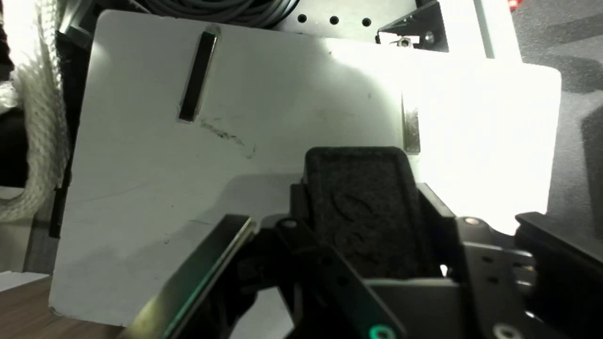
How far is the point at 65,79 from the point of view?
24.7cm

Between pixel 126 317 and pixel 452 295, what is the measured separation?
7.89 inches

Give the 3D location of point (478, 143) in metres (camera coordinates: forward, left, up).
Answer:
(0.212, -0.109, 0.016)

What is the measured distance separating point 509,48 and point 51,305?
335 millimetres

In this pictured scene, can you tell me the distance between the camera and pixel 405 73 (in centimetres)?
21.8

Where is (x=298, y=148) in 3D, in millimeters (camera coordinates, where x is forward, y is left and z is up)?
(218, 1, 14)

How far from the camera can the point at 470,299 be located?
82 millimetres

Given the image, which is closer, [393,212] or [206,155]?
[393,212]

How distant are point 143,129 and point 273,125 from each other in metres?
0.084

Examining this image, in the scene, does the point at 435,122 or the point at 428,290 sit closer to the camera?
the point at 428,290

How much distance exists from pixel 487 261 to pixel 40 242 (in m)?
1.231

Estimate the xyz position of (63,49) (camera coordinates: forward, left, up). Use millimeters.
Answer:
(245, 168, 85)

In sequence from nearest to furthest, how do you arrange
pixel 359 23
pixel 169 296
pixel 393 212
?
pixel 169 296, pixel 393 212, pixel 359 23

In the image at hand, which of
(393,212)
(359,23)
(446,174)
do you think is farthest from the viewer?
(359,23)

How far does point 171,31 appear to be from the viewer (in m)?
0.226

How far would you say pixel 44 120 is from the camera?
0.763 ft

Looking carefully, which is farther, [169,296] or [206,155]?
[206,155]

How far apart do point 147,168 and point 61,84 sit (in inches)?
3.67

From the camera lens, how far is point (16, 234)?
99.3 cm

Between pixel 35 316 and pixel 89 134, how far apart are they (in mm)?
747

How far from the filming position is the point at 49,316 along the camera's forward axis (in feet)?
2.469

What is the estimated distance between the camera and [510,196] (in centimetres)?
20.8

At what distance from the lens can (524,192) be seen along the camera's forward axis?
0.682ft
